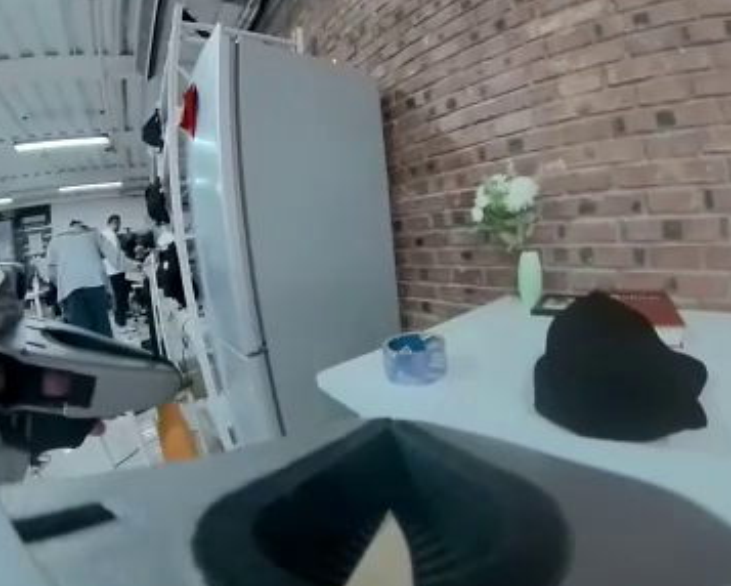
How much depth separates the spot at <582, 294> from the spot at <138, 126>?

232.6 cm farther.

